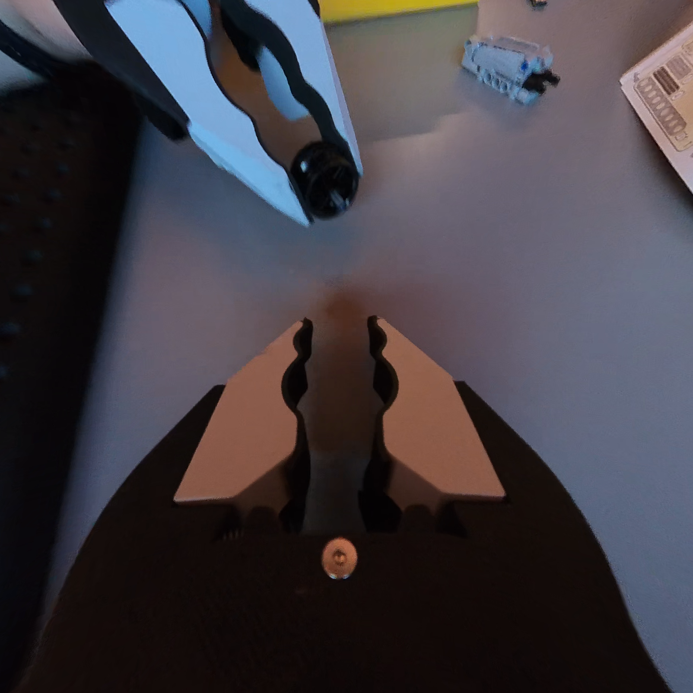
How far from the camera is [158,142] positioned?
0.22 meters

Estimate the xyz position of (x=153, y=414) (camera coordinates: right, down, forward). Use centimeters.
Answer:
(-9.7, 3.4, 15.0)

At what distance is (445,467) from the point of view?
6.9cm

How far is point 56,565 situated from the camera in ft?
0.41

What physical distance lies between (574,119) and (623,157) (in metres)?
0.05

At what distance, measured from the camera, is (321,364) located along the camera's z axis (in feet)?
0.52

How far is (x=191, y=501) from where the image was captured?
62mm

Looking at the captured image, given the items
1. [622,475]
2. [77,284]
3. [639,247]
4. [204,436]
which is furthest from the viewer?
[639,247]

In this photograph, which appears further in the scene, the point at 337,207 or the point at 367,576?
the point at 337,207

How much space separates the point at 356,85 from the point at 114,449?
305 mm

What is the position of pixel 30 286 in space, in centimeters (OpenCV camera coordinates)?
(-16.3, -3.1, 15.4)

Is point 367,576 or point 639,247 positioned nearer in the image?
point 367,576

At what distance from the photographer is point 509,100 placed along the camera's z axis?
0.24 m

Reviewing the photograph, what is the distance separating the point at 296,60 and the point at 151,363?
6.40 inches

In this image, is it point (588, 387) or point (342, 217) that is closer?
point (588, 387)

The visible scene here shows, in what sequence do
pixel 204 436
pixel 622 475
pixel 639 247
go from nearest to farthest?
1. pixel 204 436
2. pixel 622 475
3. pixel 639 247

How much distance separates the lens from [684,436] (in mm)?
144

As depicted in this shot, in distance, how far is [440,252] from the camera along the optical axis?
0.608 feet

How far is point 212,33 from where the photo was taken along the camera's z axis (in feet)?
0.90

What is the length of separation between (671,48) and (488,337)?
0.893ft

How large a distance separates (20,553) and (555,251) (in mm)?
300

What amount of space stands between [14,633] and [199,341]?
130mm

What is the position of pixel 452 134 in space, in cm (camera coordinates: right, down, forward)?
(7.8, -15.6, 22.4)
